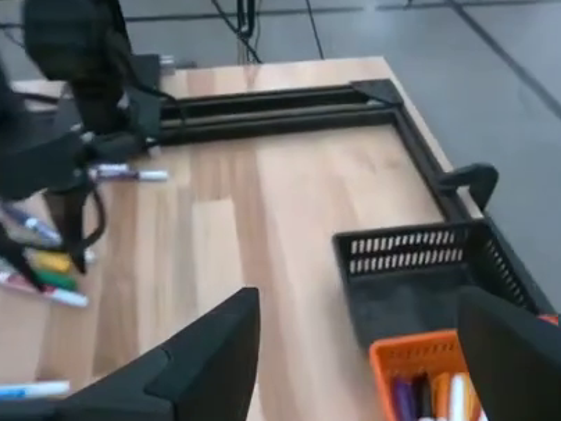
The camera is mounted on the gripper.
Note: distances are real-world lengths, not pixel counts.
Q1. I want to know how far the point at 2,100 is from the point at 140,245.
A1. About 19.4 centimetres

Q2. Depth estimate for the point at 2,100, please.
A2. About 30.7 centimetres

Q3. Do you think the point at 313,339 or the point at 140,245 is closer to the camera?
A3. The point at 313,339

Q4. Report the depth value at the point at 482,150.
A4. About 184.8 centimetres

